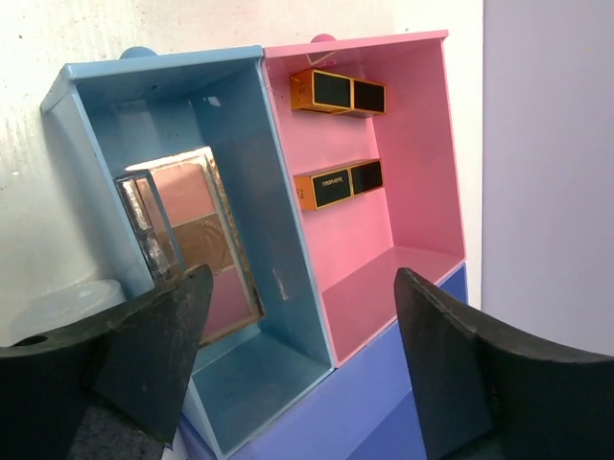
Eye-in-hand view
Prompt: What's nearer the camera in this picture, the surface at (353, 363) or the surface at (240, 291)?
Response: the surface at (240, 291)

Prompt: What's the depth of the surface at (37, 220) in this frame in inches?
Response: about 7 in

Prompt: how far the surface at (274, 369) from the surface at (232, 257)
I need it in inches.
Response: about 3 in

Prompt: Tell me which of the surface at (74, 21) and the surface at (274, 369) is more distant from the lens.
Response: the surface at (274, 369)

